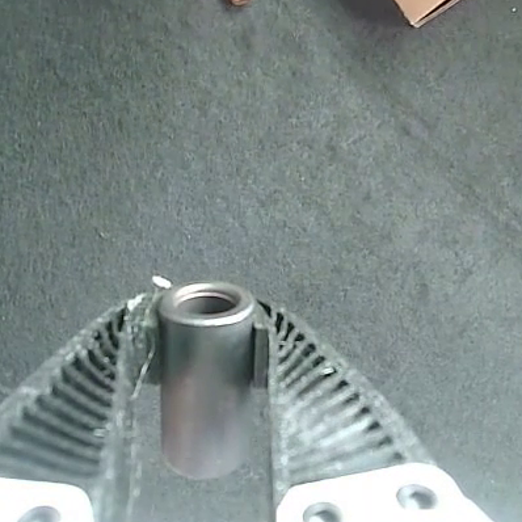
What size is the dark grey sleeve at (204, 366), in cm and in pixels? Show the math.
True size: about 4.2 cm
Edges: (203, 479), (206, 284)
Apparent size = sqrt((206 - 203)^2 + (479 - 284)^2) = 195 px
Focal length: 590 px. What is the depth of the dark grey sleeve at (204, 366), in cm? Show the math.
Distance from the camera = focal length * true size / apparent size = 590 * 4.2 / 195 = 12.7 cm
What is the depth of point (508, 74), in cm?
29.1
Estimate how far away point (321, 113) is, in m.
0.264
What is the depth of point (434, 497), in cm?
7.7
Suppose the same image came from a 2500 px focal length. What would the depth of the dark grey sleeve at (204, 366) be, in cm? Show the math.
Distance from the camera = focal length * true size / apparent size = 2500 * 4.2 / 195 = 53.8 cm
